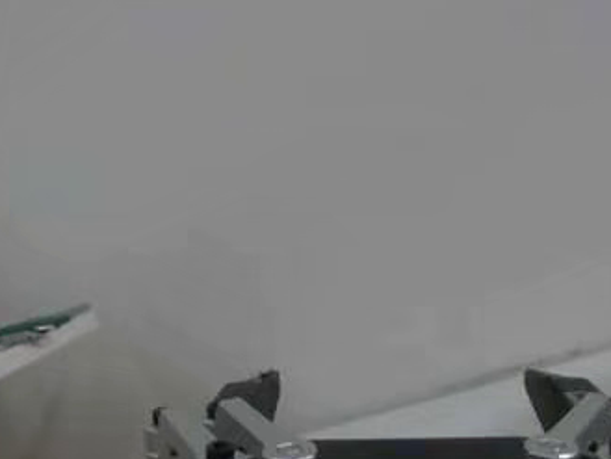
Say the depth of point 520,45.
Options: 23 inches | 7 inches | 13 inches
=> 23 inches
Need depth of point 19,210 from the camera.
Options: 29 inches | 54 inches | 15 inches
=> 29 inches
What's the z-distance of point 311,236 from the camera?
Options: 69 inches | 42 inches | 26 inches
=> 26 inches
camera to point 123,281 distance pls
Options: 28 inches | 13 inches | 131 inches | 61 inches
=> 28 inches
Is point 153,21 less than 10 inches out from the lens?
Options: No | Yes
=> No
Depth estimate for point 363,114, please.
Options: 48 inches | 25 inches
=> 25 inches
